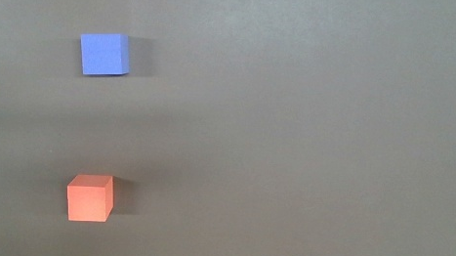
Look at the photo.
| can see the purple block | 1 |
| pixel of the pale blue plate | Can't see any pale blue plate |
